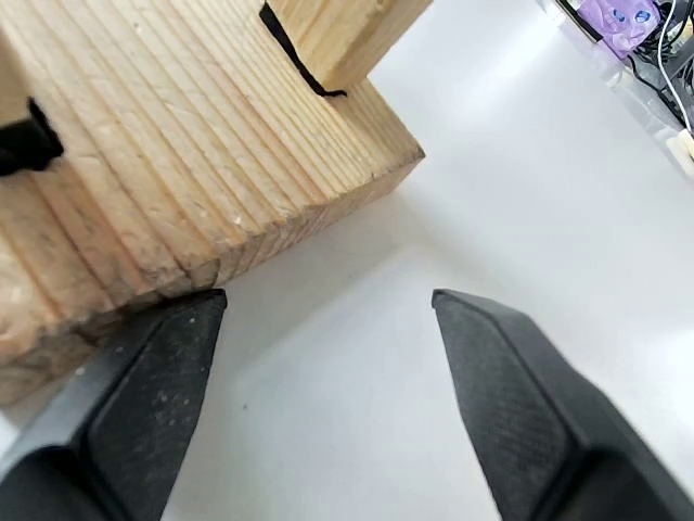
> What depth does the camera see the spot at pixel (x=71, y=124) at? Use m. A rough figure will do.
0.08 metres.
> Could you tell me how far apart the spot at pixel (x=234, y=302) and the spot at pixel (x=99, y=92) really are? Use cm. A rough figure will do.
7 centimetres.
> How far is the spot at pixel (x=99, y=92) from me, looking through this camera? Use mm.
85 millimetres.
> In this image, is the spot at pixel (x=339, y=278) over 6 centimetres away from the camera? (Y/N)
Y.
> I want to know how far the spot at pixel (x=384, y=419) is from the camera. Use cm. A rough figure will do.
11 centimetres.
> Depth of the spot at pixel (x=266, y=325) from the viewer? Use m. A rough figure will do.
0.10 metres.
